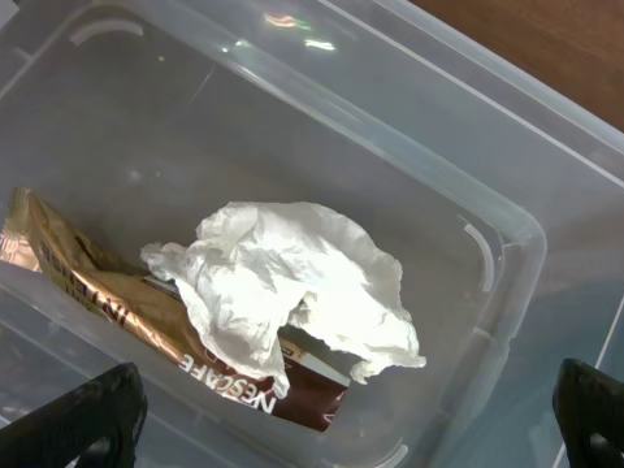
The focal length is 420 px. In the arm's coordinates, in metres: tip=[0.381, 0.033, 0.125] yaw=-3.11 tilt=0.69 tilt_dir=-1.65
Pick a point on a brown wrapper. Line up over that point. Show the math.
Brown wrapper: pixel (44, 246)
Where the gripper would land: (330, 357)
Offset right in the image: about -0.129 m
Offset up in the image: about 0.047 m
Image right, in the arm's axes = (cos(yaw), sin(yaw)) = (cos(-3.11), sin(-3.11)) = (-1.000, -0.032)
Image up, in the arm's axes = (-sin(yaw), cos(yaw)) = (0.032, -1.000)
Move = offset right * image right + offset up * image up = -0.129 * (-1.000, -0.032) + 0.047 * (0.032, -1.000) = (0.131, -0.043) m
New position = tip + move = (0.381, 0.033) + (0.131, -0.043) = (0.512, -0.010) m
Distance to move = sqrt(0.131^2 + (-0.043)^2) = 0.138 m
Lined up before the move (within 0.02 m)? 0.138 >= 0.02, so no
